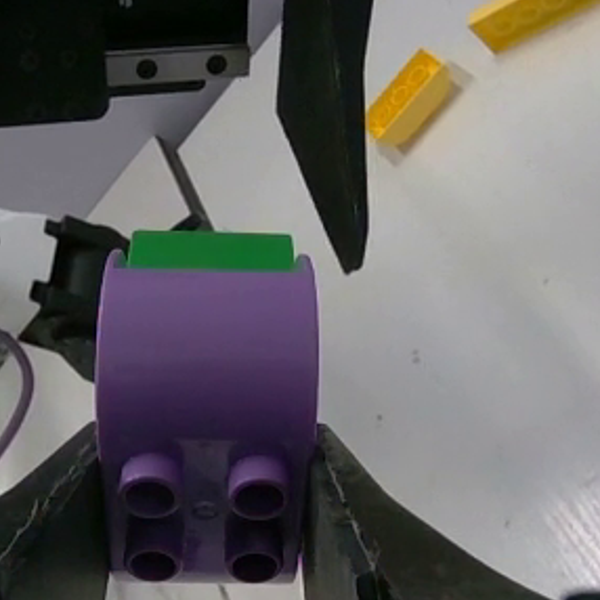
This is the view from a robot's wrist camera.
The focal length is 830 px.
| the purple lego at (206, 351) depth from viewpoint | 11.9 cm |
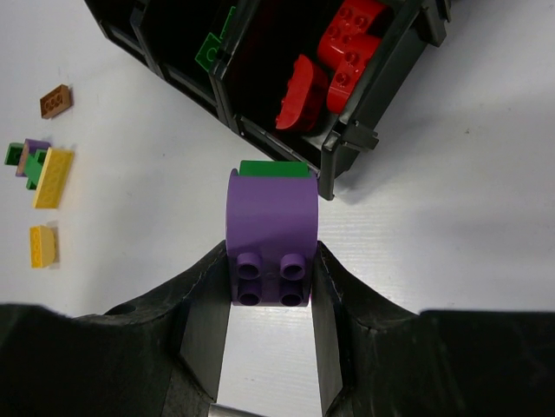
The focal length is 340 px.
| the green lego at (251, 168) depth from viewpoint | 13.4 cm |
